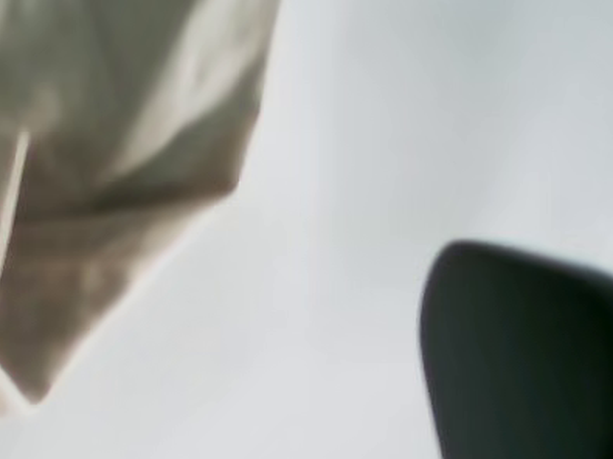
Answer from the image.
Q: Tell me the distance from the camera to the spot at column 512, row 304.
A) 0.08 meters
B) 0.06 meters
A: A)
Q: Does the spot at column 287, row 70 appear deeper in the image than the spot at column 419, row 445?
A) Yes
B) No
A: B)
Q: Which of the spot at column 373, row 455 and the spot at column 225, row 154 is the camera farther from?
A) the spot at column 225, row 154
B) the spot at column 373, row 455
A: B)
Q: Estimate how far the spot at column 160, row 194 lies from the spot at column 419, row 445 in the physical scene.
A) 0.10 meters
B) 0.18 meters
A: A)
